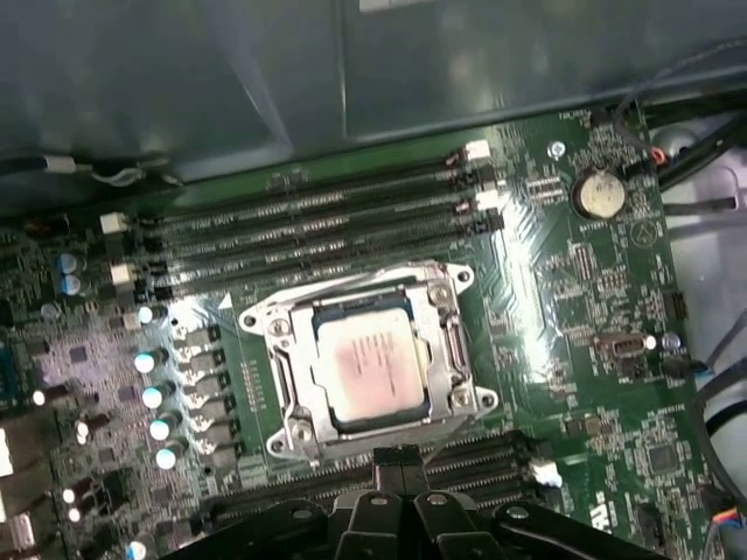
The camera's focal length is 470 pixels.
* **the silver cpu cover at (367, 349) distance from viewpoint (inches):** 7.6
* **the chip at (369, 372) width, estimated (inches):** 1.7
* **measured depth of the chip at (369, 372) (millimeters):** 194
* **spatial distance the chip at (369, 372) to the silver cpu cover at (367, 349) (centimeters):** 1.0
